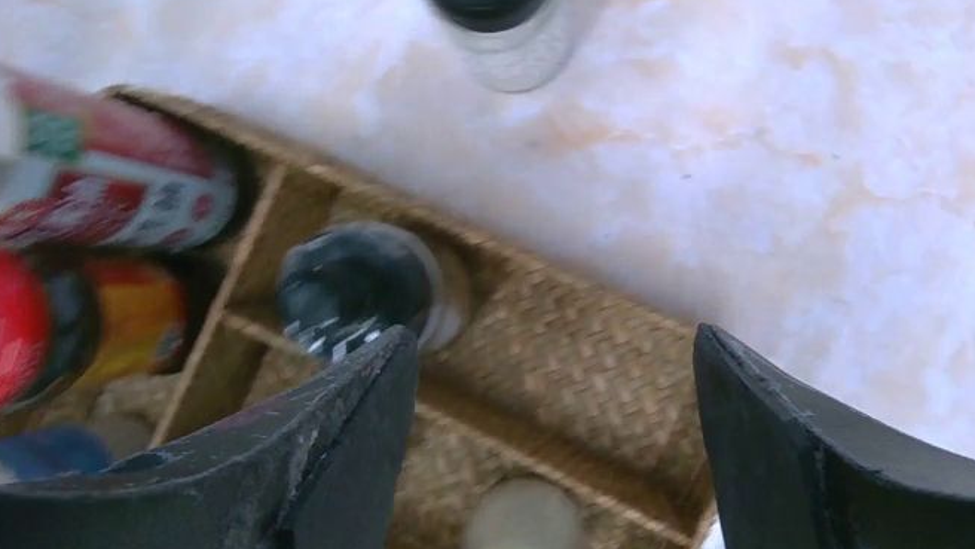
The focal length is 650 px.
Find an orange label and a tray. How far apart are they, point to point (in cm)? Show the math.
Orange label: pixel (137, 289), depth: about 28.7 cm
Tray: pixel (556, 390), depth: about 35.2 cm
Offset in the image plane: about 19.6 cm
Depth offset = 35.2 - 28.7 = 6.5 cm
Straight-line distance = sqrt(offset in the image plane^2 + depth offset^2) = sqrt(19.6^2 + 6.5^2) = 20.6 cm
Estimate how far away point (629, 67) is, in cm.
36.2
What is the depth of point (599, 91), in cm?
36.2
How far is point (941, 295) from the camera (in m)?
0.35
